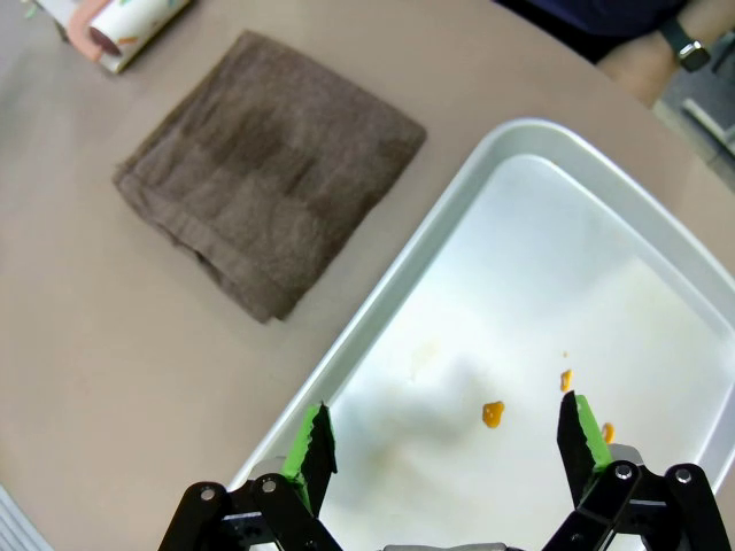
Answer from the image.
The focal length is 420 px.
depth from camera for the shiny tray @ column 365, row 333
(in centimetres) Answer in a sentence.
In this image, the depth of the shiny tray @ column 365, row 333 is roughly 23.2cm.

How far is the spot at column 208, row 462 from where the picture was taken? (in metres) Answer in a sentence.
The distance between the lens and the spot at column 208, row 462 is 0.233m.

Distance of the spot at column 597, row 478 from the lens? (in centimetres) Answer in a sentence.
The z-distance from the camera to the spot at column 597, row 478 is 8.1cm.

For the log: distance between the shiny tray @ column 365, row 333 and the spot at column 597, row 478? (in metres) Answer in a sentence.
The distance from the shiny tray @ column 365, row 333 to the spot at column 597, row 478 is 0.161m.

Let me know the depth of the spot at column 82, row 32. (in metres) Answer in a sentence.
Along the camera's viewing axis, the spot at column 82, row 32 is 0.227m out.

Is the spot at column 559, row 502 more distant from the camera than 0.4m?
nope

